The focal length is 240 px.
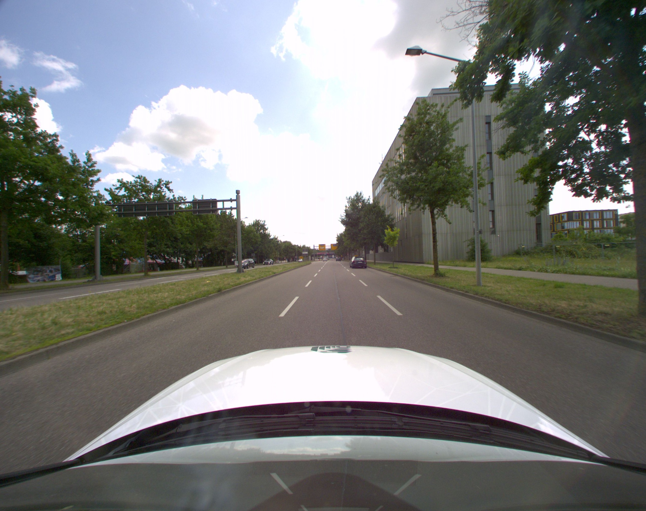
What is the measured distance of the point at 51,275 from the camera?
86.3 ft

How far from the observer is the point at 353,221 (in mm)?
41620

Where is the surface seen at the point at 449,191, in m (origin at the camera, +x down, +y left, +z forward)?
(-3.04, -6.01, 11.89)

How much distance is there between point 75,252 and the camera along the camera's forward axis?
32713 mm

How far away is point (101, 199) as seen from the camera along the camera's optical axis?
61.9 feet

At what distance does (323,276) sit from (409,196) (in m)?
7.91

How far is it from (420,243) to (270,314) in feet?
107

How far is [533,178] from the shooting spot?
801 centimetres

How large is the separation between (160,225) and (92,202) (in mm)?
8176

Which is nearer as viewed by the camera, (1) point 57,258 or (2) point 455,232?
(1) point 57,258

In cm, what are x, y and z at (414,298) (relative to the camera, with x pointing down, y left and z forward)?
(149, -295, 820)

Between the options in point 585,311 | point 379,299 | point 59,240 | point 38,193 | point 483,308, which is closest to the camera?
point 585,311

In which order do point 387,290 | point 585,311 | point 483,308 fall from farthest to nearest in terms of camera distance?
point 387,290 > point 483,308 > point 585,311

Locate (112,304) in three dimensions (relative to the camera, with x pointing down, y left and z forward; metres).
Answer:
(1.40, 6.04, 6.78)

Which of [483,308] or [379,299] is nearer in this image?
[483,308]

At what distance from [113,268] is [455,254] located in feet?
160

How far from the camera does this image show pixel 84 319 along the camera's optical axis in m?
4.93

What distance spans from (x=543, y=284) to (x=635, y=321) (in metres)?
6.20

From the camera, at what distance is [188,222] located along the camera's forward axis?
3387 cm

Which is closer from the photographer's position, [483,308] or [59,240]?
[483,308]

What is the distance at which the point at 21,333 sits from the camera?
4.04 metres

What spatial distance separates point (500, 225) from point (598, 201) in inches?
1224

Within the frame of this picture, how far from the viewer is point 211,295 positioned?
8.73 meters
